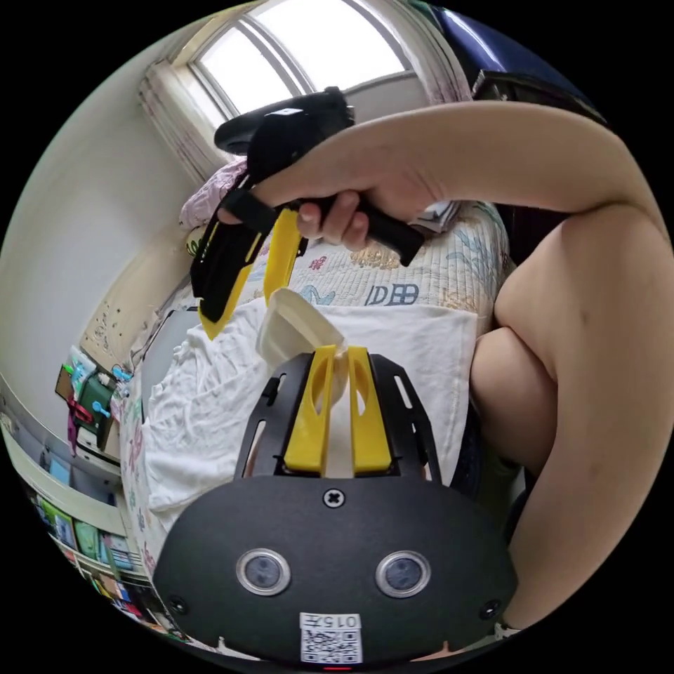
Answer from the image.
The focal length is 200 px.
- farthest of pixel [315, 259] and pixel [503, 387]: pixel [315, 259]
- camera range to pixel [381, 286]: 0.393 m
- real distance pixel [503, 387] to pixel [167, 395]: 0.898 m
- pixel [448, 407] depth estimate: 0.217 m
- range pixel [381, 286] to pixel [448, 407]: 0.270 m
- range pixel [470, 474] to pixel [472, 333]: 0.198 m
